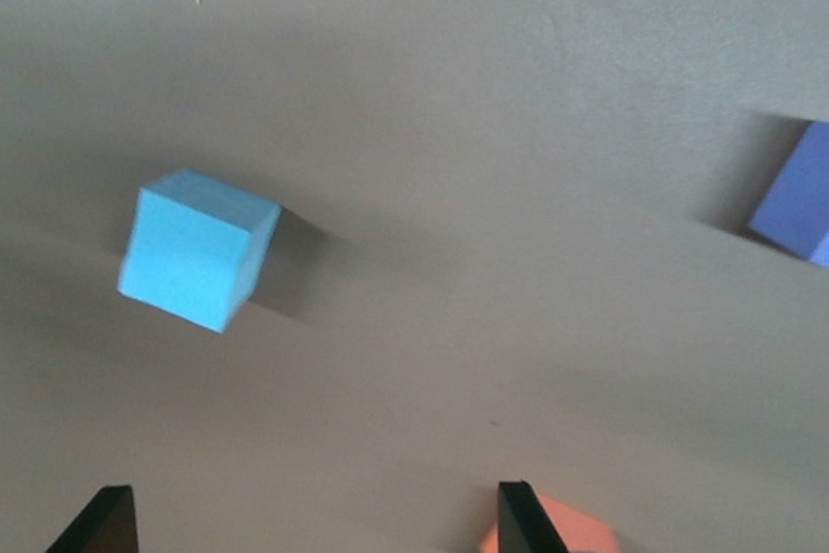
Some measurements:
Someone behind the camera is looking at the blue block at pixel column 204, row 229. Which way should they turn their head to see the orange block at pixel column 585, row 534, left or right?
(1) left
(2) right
2
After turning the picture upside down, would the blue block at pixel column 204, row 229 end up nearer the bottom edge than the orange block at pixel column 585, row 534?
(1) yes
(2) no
1
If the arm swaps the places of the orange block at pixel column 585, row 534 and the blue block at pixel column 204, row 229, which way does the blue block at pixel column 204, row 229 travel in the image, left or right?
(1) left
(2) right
2
